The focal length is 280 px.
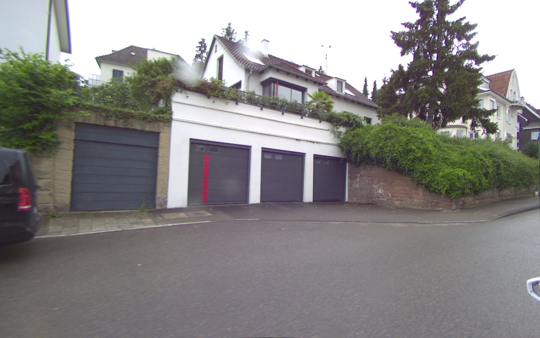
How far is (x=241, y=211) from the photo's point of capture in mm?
9393

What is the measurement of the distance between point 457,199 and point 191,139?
1101 cm

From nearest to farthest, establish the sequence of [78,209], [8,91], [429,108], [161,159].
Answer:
1. [8,91]
2. [78,209]
3. [161,159]
4. [429,108]

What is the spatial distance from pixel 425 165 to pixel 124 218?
11.4 m

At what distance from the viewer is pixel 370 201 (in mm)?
13761

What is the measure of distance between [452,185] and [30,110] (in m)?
14.5

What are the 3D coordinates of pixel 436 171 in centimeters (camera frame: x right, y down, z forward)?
(681, 0, 1146)

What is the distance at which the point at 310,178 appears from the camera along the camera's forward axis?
1405 cm

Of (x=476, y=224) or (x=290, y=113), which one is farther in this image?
(x=290, y=113)

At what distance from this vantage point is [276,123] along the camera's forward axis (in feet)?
42.8

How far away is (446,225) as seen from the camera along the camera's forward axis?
771 centimetres

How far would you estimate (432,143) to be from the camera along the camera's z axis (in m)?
12.7

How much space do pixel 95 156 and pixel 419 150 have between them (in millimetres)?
12510

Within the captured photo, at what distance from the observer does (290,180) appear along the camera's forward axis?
13.5 m

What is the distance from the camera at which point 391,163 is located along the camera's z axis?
12892 mm

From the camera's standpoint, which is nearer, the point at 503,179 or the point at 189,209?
the point at 189,209

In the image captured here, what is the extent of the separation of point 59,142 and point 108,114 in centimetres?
159

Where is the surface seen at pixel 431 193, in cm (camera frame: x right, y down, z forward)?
(677, 91, 1176)

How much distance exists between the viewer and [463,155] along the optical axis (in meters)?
11.7

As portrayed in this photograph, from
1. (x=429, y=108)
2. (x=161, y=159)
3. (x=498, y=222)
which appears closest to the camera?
(x=498, y=222)

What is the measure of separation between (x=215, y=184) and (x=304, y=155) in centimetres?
489

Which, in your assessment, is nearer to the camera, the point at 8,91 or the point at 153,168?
the point at 8,91

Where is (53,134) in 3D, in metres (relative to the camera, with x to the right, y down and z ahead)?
(-6.48, -1.04, 8.20)
